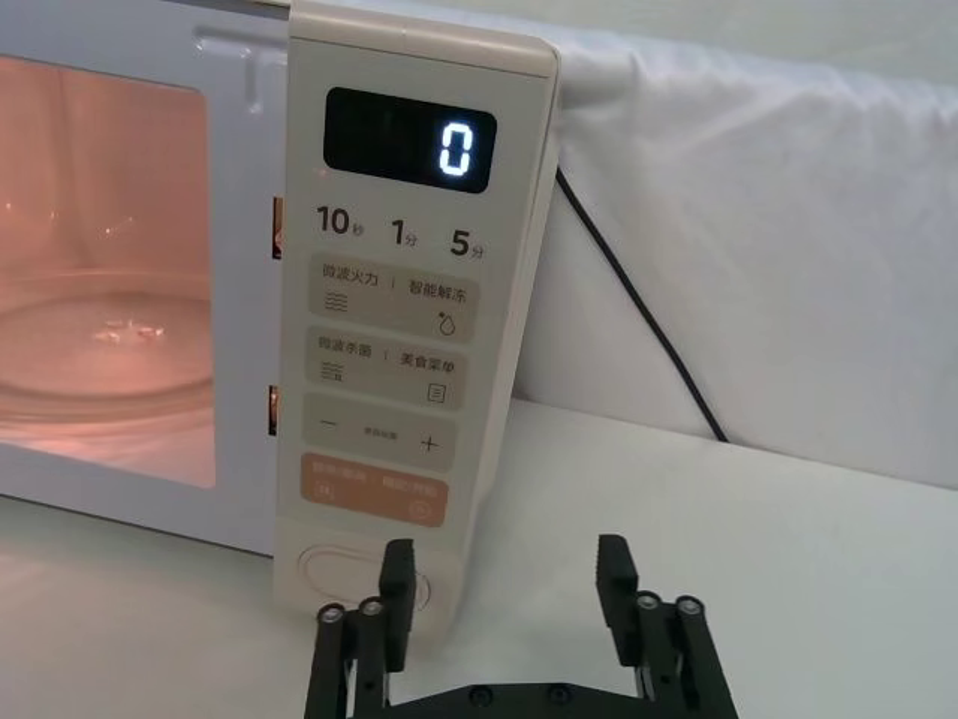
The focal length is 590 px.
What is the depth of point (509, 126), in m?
0.18
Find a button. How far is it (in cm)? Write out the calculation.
Position in the image: (348, 426)
Edges: (304, 416), (454, 448)
Apparent size = sqrt((454 - 304)^2 + (448 - 416)^2) = 153 px
True size: about 6.0 cm
Depth = focal length * true size / apparent size = 590 * 6.0 / 153 = 23.1 cm
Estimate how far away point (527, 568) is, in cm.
33.3
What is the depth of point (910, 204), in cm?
37.9
